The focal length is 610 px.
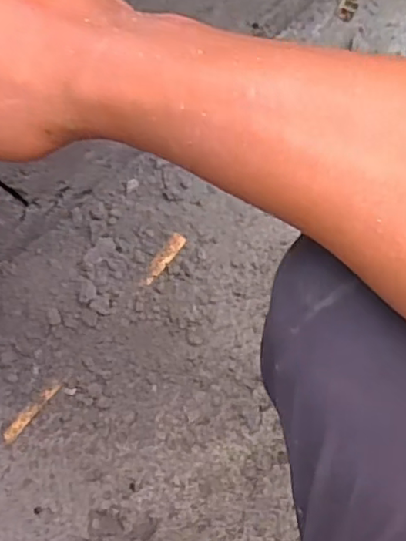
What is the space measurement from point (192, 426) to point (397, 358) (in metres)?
0.555

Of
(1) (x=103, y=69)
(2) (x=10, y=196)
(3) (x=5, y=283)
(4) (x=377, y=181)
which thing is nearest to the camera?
(4) (x=377, y=181)

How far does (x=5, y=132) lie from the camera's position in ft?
0.871

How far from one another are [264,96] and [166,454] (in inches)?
24.09

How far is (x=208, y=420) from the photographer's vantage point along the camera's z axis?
0.752 meters

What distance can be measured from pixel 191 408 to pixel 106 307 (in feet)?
0.540

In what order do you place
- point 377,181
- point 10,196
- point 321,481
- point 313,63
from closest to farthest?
point 377,181 → point 313,63 → point 321,481 → point 10,196

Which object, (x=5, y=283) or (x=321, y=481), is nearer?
(x=321, y=481)

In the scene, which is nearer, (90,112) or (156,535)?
(90,112)

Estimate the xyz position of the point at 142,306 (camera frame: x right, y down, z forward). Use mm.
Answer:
(-74, 48, 784)

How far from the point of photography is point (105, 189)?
0.829 m

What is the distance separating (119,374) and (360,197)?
0.617 meters

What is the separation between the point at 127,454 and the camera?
76.0cm

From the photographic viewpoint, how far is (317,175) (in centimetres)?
20.6

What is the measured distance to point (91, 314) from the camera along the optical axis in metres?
0.782

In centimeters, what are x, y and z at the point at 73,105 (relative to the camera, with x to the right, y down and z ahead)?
(-4.8, -6.1, 24.9)

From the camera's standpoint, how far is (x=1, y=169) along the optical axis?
669 mm

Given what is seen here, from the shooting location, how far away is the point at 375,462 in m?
0.243

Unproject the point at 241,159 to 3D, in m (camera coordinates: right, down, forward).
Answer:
(0.014, -0.038, 0.220)

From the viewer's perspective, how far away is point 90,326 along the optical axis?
0.782 metres

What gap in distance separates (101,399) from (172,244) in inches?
8.45

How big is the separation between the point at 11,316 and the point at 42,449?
172 mm

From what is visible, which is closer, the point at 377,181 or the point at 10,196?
the point at 377,181
